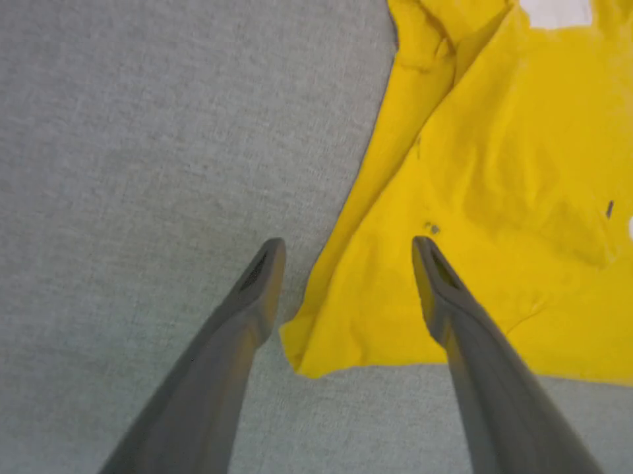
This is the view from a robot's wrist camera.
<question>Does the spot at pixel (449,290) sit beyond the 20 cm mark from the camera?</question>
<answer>no</answer>
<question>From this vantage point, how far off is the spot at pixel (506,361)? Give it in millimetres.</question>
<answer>63 mm</answer>
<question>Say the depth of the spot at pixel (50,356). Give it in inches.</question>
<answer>4.9 in</answer>
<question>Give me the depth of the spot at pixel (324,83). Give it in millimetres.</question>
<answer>140 mm</answer>
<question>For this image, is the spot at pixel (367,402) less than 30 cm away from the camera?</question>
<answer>yes</answer>
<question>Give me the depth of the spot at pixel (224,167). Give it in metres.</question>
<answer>0.132 m</answer>
